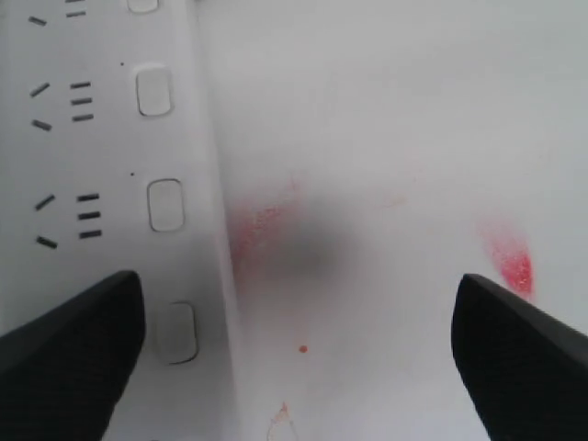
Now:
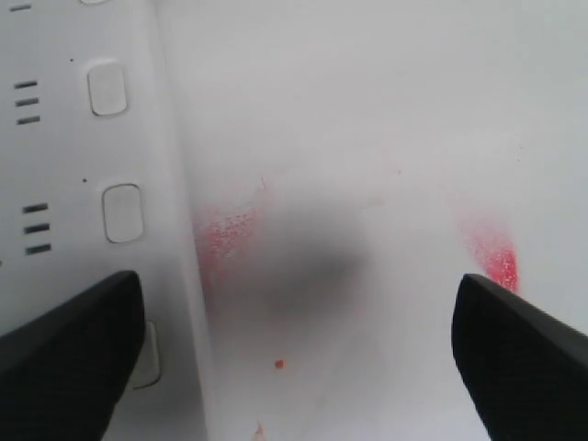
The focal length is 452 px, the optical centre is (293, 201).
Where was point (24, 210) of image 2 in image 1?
[78, 199]
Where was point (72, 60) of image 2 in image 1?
[122, 64]
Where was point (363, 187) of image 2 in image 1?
[386, 188]
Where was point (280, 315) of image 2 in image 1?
[304, 304]
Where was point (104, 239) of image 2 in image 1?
[148, 227]
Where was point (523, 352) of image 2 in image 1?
on the gripper
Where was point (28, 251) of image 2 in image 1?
[81, 235]
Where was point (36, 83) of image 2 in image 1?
[89, 84]
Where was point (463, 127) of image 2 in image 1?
[485, 132]
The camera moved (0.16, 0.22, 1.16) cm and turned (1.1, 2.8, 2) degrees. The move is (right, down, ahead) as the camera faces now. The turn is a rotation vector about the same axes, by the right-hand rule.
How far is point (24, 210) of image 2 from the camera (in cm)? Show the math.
Same point in image 1: (78, 199)
Lens distortion: small
Without the rotation = (78, 199) rotated by (-1.1, -2.8, -2) degrees = (50, 216)
Disparity in x = 50 - 24 = 26 px
Pixels from centre = 50 - 293 = -243 px
Depth = (focal length * move right - pixels from centre * move ahead) / disparity = (452 * 0.16 - (-243) * 1.16) / 26 = (72.32 - (-281.88)) / 26 = 354.2 / 26 = 13.6 cm
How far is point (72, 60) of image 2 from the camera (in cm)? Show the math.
Same point in image 1: (122, 64)
Lens distortion: small
Without the rotation = (122, 64) rotated by (-1.1, -2.8, -2) degrees = (93, 77)
Disparity in x = 93 - 72 = 21 px
Pixels from centre = 93 - 293 = -200 px
Depth = (focal length * move right - pixels from centre * move ahead) / disparity = (452 * 0.16 - (-200) * 1.16) / 21 = (72.32 - (-232)) / 21 = 304.32 / 21 = 14.5 cm
